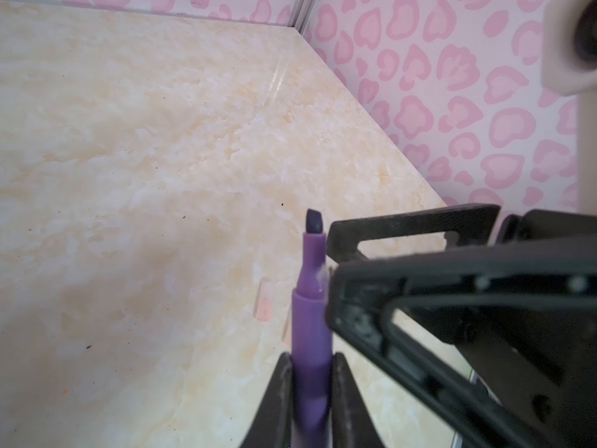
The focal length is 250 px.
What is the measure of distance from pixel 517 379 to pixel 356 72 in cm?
67.6

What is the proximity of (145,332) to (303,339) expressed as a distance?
19.9cm

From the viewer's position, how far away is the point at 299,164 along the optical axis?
395 millimetres

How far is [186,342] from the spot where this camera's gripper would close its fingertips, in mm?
173

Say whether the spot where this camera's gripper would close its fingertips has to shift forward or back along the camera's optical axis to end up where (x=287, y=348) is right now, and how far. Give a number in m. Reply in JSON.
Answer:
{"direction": "forward", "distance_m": 0.163}

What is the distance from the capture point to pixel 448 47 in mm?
482

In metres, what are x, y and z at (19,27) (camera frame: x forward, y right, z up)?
(0.305, -0.321, 0.213)

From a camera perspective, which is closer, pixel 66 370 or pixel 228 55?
pixel 66 370

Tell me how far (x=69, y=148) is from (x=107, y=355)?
196 millimetres

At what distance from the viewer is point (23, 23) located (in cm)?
31.0

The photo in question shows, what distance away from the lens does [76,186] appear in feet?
0.82

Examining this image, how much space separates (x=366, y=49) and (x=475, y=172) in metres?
0.36

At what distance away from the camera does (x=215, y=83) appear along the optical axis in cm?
40.2

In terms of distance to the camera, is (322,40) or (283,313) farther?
(322,40)

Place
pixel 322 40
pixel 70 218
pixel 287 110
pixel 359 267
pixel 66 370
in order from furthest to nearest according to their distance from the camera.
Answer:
pixel 322 40 → pixel 287 110 → pixel 70 218 → pixel 66 370 → pixel 359 267

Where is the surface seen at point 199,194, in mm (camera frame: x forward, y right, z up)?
(299, -115, 32)

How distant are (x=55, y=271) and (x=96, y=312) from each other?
4.5cm

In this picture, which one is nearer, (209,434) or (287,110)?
(209,434)

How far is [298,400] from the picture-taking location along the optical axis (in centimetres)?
7.3

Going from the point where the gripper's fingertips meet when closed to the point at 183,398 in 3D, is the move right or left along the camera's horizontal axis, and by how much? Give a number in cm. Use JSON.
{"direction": "left", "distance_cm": 9.6}

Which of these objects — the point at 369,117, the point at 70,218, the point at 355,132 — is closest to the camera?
the point at 70,218

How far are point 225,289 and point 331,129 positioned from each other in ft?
1.15

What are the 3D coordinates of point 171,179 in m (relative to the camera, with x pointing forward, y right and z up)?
(0.293, -0.144, 0.047)

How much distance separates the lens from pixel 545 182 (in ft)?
1.50

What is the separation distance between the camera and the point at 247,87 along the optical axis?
0.43m

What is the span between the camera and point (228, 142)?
1.164ft

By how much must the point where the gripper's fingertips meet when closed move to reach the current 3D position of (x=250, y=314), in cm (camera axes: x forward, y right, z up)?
(16.4, -5.2, -3.6)
